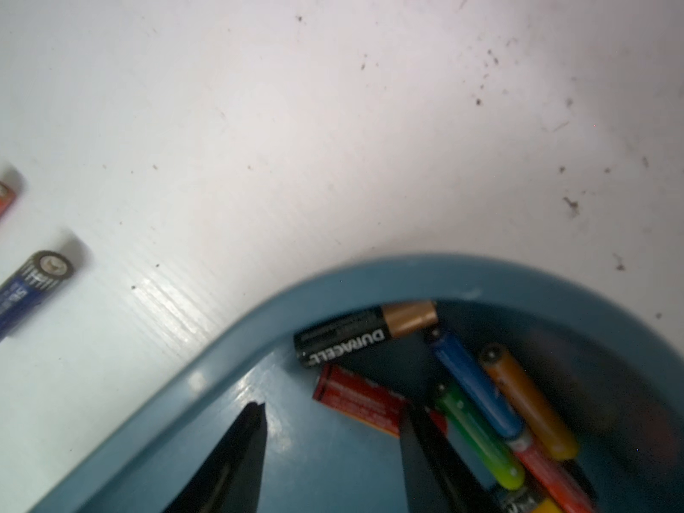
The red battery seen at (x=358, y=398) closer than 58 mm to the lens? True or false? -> false
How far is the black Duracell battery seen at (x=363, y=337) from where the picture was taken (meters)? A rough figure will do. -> 0.10
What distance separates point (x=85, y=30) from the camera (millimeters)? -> 88
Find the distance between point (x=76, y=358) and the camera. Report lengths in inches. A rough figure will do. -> 4
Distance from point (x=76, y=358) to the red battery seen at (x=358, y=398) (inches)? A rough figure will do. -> 4
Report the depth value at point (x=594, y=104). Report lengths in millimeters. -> 95
